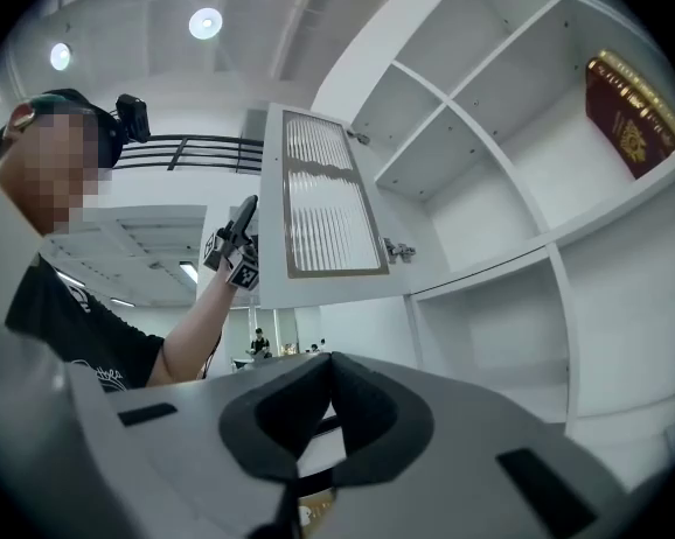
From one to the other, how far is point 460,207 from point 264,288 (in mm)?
574

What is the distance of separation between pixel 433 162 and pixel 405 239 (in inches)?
9.19

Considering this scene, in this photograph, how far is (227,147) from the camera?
1.832 meters

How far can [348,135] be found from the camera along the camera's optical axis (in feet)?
1.681

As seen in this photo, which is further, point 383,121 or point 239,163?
point 239,163

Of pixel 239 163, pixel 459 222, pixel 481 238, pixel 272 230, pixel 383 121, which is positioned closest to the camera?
pixel 272 230

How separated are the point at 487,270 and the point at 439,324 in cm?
18.9

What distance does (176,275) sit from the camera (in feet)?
9.066

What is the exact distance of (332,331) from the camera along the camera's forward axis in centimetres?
128.0

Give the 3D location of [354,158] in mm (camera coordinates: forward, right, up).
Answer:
(472, 52, 332)

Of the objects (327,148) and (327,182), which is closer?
(327,182)

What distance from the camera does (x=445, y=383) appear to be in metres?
0.065

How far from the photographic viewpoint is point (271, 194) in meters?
0.311

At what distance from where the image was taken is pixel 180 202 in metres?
1.203

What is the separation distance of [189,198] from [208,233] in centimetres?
44.8

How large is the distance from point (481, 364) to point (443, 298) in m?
0.245

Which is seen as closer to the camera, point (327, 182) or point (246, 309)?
point (327, 182)

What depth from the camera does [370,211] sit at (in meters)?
0.409

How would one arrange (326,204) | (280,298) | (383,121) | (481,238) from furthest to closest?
(383,121) → (481,238) → (326,204) → (280,298)

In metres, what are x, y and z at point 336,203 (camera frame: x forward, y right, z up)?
(0.373, -0.001, 0.145)

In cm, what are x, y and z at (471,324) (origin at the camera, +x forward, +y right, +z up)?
(42.9, 38.5, -15.9)

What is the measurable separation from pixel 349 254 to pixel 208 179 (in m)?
1.895

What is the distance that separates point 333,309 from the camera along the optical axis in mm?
1281
